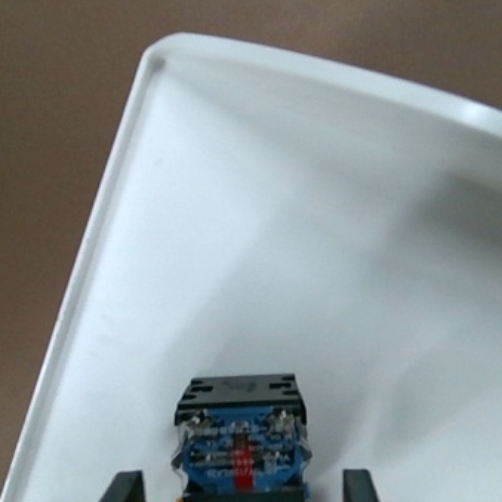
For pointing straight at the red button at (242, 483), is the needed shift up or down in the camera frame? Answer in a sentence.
Go up.
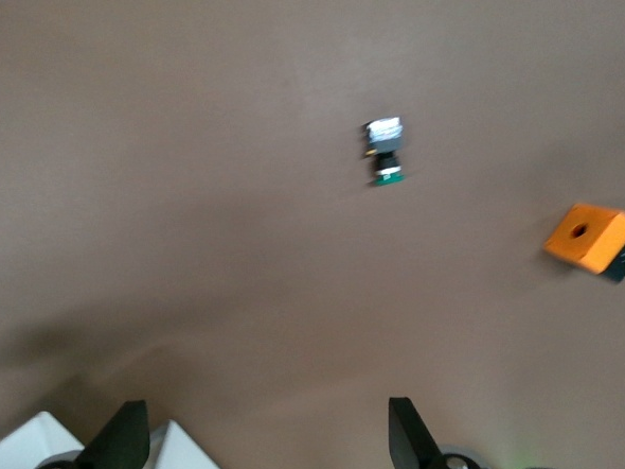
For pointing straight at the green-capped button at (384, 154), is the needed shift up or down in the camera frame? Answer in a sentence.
Go up.
